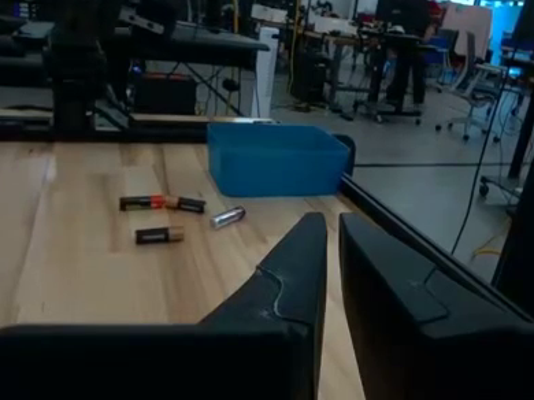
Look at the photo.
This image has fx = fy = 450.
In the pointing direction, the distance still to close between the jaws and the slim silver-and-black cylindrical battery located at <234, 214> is 36.2 cm.
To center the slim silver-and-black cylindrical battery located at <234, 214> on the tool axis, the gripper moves 7.1 cm left and 18.7 cm down.
